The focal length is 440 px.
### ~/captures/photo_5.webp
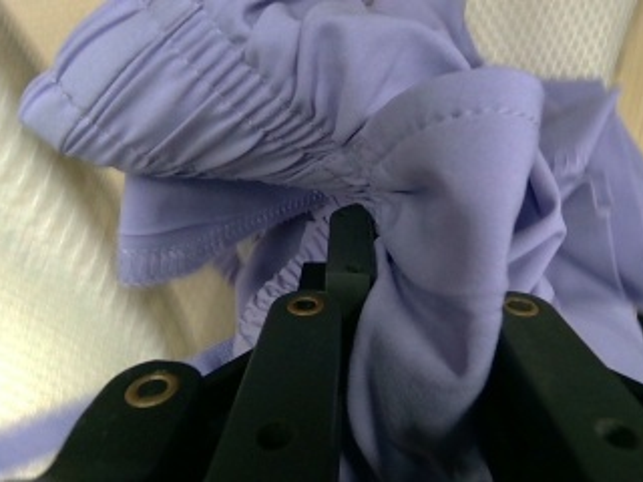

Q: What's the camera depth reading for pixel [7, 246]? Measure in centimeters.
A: 16.7 cm
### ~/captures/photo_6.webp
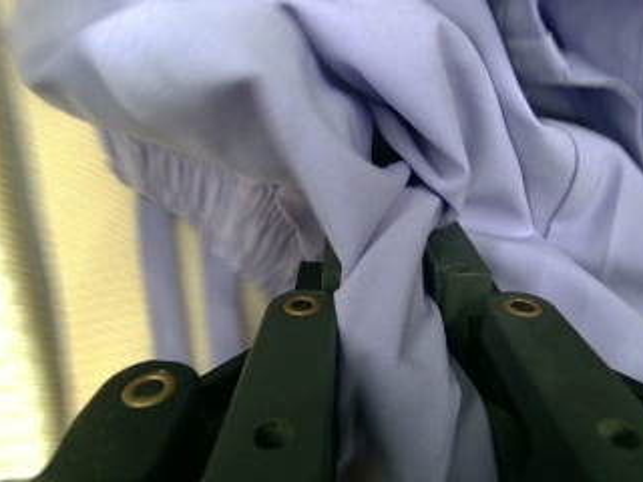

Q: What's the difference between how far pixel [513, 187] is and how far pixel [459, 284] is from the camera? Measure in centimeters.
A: 2.5 cm
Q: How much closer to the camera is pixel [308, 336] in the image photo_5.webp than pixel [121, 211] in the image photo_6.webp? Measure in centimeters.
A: 5.4 cm
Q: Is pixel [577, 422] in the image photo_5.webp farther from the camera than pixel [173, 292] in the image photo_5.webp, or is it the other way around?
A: Pixel [173, 292] in the image photo_5.webp
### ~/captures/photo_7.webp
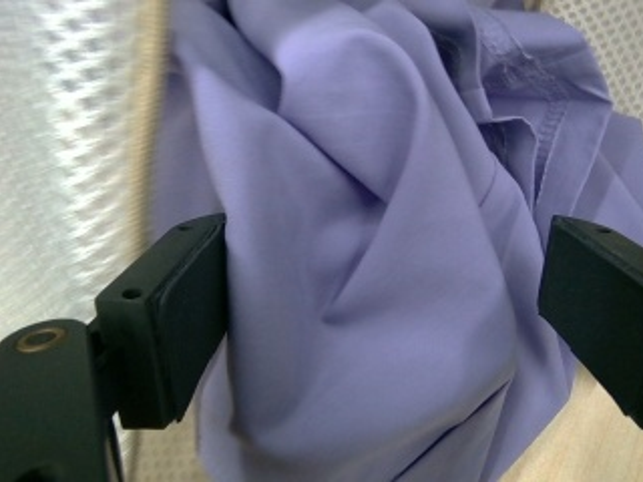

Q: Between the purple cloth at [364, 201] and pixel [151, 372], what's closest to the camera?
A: Pixel [151, 372]
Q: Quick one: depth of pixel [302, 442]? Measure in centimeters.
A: 8.8 cm
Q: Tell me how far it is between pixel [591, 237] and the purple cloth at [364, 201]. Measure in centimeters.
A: 4.8 cm
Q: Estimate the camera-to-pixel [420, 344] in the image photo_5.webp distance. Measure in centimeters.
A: 7.0 cm
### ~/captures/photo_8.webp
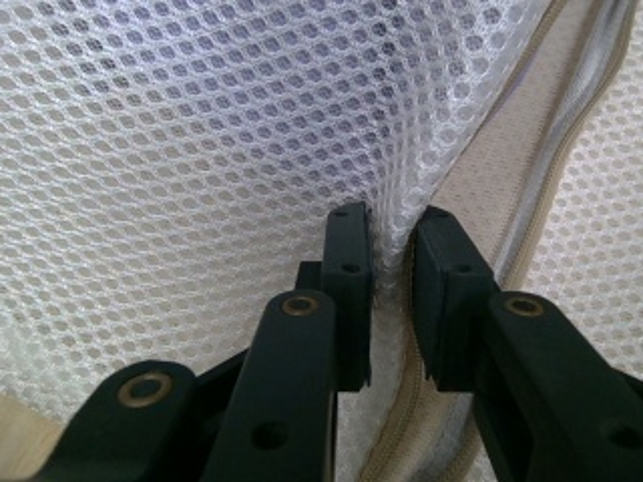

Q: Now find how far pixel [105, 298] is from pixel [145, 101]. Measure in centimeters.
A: 4.7 cm
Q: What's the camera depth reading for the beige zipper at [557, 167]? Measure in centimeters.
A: 12.0 cm
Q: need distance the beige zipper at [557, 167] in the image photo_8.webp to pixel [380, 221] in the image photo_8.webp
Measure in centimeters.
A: 5.9 cm
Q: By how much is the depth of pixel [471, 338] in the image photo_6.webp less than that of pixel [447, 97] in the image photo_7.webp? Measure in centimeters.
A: 2.8 cm
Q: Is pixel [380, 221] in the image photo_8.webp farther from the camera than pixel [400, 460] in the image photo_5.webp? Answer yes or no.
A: Yes
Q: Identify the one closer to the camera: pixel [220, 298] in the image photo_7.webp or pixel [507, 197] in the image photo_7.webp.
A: Pixel [220, 298] in the image photo_7.webp
